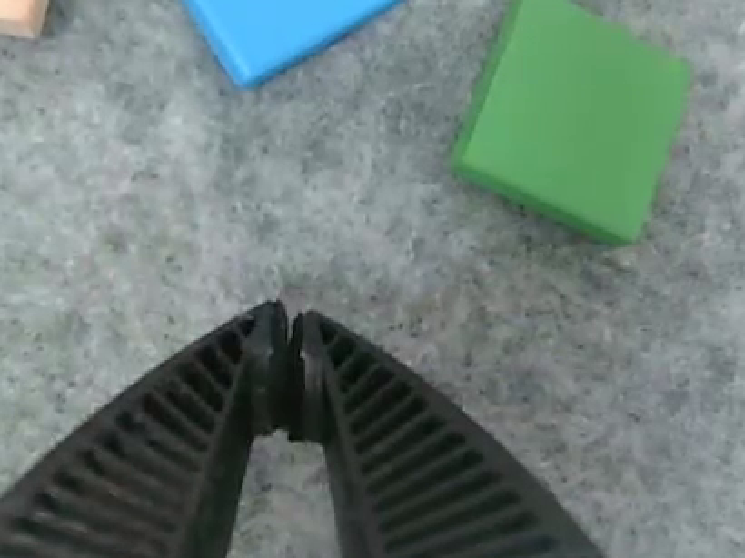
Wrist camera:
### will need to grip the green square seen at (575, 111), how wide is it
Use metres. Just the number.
0.036

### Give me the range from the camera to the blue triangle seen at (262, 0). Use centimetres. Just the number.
13.5

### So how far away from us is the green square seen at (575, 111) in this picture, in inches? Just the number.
5.6

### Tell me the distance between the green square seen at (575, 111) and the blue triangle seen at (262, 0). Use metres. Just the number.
0.057

